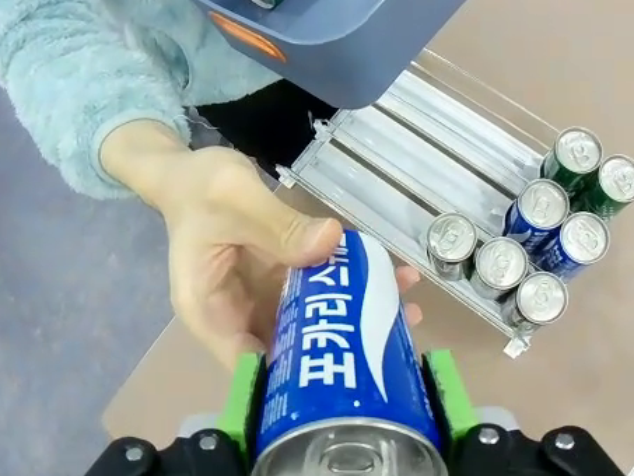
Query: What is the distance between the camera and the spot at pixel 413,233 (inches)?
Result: 24.3
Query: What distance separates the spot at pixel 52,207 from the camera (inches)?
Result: 72.4
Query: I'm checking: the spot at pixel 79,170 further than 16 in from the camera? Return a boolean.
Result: false
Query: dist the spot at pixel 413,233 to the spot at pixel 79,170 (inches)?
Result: 16.4
